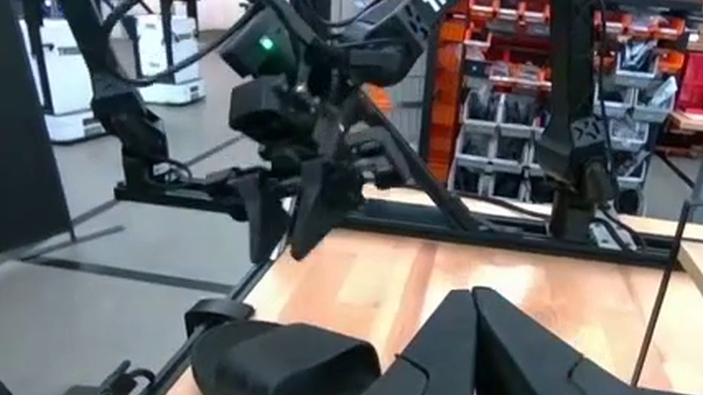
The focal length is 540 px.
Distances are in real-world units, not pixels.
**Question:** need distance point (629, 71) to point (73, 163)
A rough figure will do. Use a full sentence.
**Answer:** The direct distance between point (629, 71) and point (73, 163) works out to 3.0 metres.

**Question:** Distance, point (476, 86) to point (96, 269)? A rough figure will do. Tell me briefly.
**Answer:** Straight-line distance, point (476, 86) to point (96, 269): 1.7 metres.

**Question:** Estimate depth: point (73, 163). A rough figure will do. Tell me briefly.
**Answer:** The range from the camera to point (73, 163) is 3.3 metres.

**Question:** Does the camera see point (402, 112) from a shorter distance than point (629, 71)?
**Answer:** No

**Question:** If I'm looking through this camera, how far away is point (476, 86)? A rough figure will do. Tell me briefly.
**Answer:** In camera coordinates, point (476, 86) has a depth of 2.3 metres.

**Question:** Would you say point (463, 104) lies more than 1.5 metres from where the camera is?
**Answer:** Yes

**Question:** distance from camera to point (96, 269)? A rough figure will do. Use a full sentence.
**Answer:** From the viewpoint of this photo, point (96, 269) is 2.2 metres away.

